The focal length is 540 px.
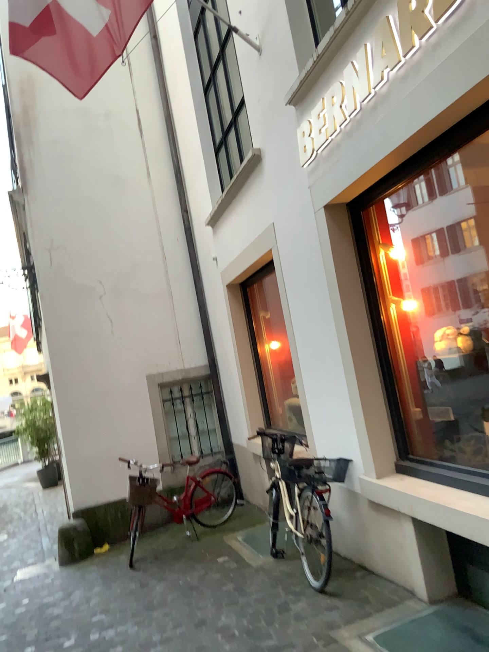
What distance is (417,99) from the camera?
106 inches

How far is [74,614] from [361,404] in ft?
10.1

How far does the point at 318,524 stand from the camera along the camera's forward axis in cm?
409

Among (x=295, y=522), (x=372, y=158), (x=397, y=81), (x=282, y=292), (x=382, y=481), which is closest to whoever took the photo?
(x=397, y=81)

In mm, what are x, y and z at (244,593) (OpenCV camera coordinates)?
(9, 2138, 4234)

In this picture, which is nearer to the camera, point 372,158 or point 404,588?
point 372,158

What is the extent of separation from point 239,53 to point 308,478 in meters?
3.68

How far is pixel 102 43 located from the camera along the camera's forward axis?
13.3 ft

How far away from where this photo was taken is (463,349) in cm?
378

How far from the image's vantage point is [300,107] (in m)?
3.94

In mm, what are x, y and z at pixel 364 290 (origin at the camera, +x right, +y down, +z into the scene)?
(852, -201, 3832)

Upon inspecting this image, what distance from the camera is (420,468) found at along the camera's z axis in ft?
11.5

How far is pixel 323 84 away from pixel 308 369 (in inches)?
86.1

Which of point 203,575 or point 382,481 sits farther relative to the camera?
point 203,575

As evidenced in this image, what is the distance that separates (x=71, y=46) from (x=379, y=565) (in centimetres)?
429

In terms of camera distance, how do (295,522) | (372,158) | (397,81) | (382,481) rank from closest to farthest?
(397,81) → (372,158) → (382,481) → (295,522)

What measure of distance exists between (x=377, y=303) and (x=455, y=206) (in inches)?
45.4

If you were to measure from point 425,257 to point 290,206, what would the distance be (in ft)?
3.71

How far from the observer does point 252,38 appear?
14.9 feet

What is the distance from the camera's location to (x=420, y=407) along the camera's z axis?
3.81m

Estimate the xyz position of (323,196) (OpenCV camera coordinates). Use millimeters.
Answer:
(549, -841, 3725)

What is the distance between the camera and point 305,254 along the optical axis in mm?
4242

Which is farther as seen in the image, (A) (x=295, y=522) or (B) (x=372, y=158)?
(A) (x=295, y=522)
